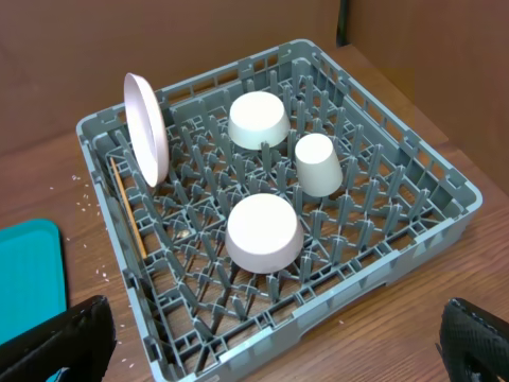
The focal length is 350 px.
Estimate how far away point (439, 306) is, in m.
0.50
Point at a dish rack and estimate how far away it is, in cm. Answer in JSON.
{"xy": [223, 316], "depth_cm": 50.0}
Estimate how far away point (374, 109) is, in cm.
62.3
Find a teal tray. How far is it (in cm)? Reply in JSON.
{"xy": [1, 275], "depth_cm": 55.3}
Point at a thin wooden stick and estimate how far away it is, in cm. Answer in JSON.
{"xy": [136, 232], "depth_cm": 56.0}
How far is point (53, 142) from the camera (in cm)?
72.4
